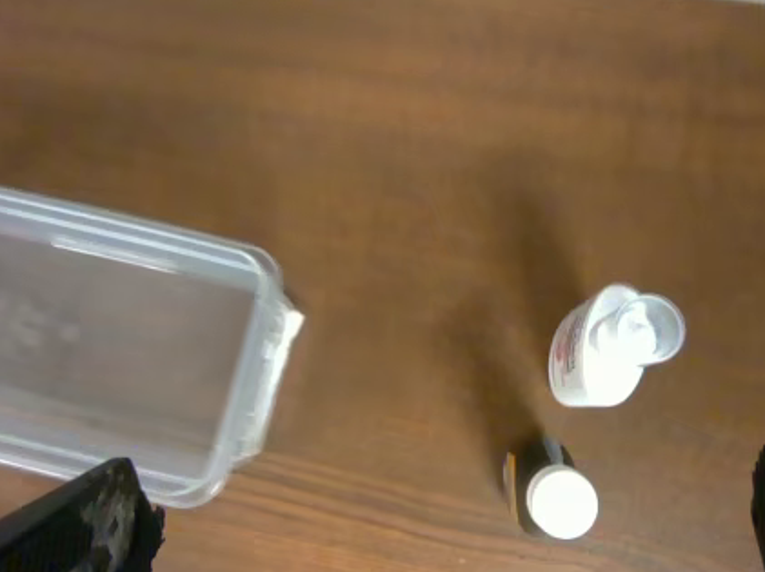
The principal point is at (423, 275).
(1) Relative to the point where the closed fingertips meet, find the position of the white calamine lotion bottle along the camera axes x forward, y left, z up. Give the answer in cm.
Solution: (17.4, -9.0, 0.9)
